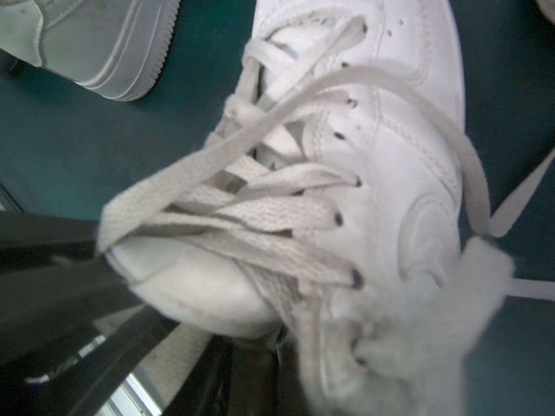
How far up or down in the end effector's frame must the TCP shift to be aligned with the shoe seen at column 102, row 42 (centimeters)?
11.0 centimeters up

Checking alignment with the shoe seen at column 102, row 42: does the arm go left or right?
left

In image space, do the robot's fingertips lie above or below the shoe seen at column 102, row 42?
below

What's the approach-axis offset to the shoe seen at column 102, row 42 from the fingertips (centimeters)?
12.7 centimeters

